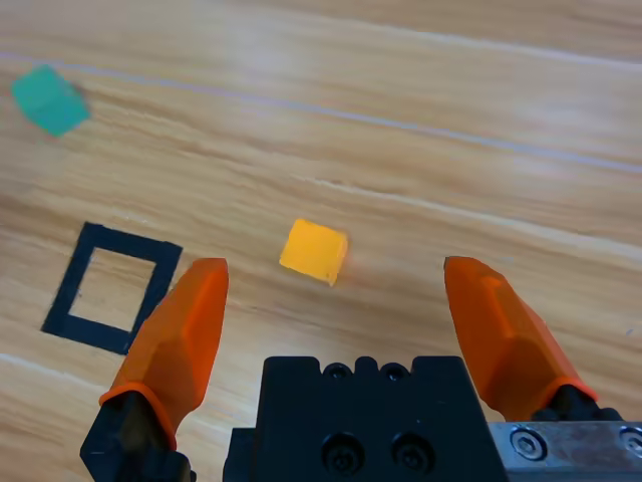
How far is the yellow cube near x=314, y=250 from the green cube near x=47, y=99? Reply in plain English.
Answer: Just about 28.4 cm.
3 cm of clearance, enough for the green cube near x=47, y=99?
Answer: No
Report the depth value at the green cube near x=47, y=99. Reply in plain English.
Answer: 35.1 cm from the camera.
